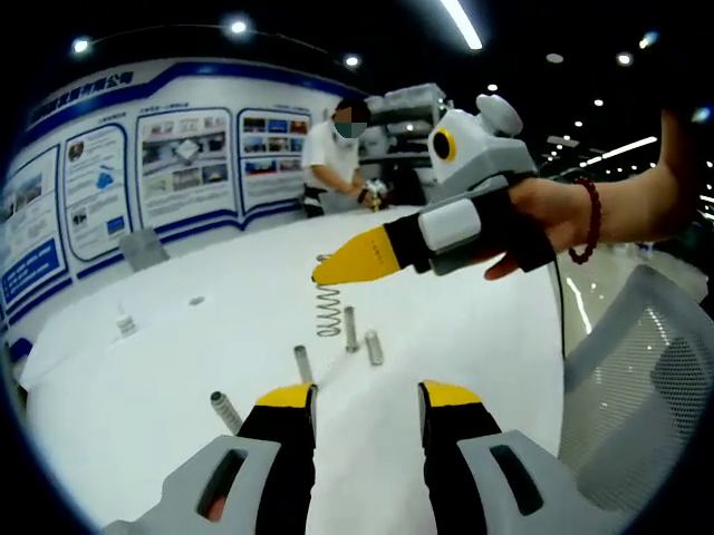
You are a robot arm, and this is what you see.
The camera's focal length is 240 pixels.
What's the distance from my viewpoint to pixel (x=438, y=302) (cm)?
roughly 37.6 cm
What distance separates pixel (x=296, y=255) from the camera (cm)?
roughly 66.2 cm
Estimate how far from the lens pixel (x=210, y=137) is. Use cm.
roughly 156.5 cm
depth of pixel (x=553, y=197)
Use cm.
roughly 12.5 cm
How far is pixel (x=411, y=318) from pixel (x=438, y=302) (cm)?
roughly 7.0 cm
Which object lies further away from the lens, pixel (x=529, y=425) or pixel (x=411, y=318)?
pixel (x=411, y=318)
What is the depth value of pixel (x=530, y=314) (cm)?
roughly 30.9 cm
